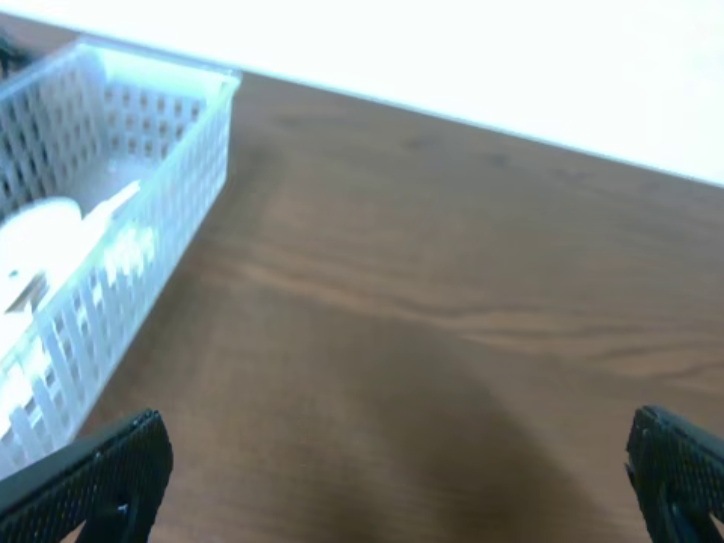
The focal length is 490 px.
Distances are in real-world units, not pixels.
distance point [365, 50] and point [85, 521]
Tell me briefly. approx 57.0 cm
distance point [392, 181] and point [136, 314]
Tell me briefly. approx 26.3 cm
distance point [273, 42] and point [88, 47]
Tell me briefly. approx 25.6 cm
